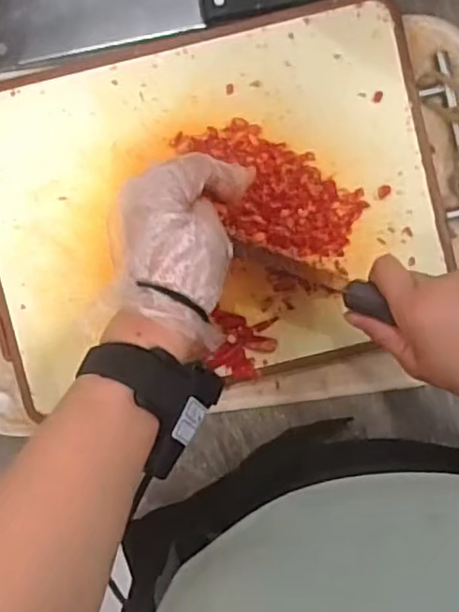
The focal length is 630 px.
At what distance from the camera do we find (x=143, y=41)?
18.62 inches

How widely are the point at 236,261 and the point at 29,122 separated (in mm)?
187

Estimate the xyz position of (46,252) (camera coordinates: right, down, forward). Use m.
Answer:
(-0.139, -0.041, 0.472)

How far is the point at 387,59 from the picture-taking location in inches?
18.64

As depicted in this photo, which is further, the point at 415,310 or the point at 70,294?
the point at 70,294

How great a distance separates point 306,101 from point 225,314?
0.557 feet

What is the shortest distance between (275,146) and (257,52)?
0.07 m

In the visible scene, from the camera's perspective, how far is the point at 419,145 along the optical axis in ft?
1.59

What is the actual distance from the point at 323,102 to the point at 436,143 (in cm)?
9.5

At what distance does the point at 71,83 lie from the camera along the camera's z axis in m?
0.47

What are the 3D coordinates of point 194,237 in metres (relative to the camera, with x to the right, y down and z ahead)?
(-0.020, -0.039, 0.363)

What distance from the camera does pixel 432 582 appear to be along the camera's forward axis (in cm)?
21.1

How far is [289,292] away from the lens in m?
0.48

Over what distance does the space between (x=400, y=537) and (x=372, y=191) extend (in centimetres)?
28.9

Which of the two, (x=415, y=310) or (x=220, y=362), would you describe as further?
(x=220, y=362)

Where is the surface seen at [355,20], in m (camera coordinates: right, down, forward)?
(0.093, -0.212, 0.470)

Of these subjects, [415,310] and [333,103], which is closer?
[415,310]

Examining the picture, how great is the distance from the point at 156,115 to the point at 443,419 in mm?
325

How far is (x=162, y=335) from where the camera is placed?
0.36 m

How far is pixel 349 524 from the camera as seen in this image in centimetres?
28.5

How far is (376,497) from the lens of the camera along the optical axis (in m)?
0.32
